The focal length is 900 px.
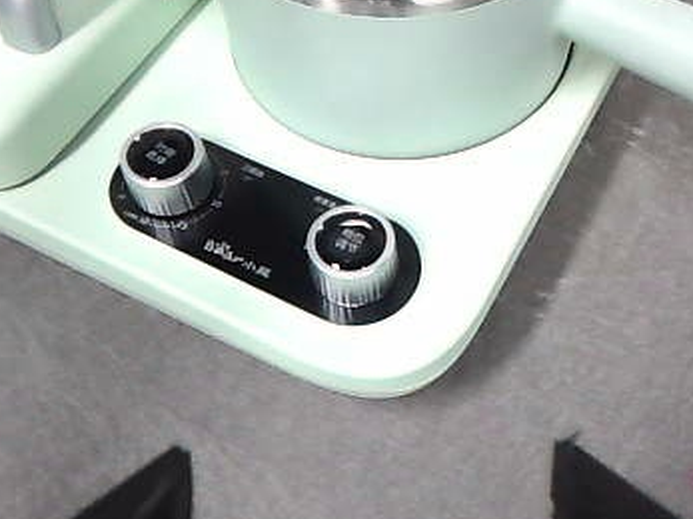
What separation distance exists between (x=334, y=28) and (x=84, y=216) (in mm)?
129

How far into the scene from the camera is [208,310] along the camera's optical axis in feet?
1.122

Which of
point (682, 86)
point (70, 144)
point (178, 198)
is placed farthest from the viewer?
point (70, 144)

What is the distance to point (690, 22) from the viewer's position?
31.4cm

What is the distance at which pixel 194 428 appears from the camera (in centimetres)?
37.3

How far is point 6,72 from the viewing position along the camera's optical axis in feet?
1.187

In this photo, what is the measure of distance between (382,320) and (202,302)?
69 millimetres

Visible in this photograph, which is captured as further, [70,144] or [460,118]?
[70,144]

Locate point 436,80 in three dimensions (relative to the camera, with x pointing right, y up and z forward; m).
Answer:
(0.033, 0.066, 0.331)

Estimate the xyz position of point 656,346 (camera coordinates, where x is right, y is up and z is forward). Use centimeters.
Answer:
(13.2, -3.7, 38.1)

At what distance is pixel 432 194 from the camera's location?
36.2cm

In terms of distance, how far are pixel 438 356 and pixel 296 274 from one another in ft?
0.205

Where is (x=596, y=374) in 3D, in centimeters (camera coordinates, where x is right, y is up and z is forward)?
(10.5, -4.8, 37.6)

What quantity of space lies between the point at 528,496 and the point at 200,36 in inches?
9.70

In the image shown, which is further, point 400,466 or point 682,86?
point 400,466

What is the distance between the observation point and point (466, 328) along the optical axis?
331 millimetres

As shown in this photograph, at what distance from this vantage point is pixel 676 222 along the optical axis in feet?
1.353

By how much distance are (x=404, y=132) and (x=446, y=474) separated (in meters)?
0.137

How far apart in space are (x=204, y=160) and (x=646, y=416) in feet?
0.674

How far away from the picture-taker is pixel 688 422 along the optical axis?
36.2cm

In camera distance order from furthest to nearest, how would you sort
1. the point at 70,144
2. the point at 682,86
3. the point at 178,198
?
1. the point at 70,144
2. the point at 178,198
3. the point at 682,86

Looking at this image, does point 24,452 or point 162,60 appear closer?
point 24,452

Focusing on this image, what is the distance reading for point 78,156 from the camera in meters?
0.380
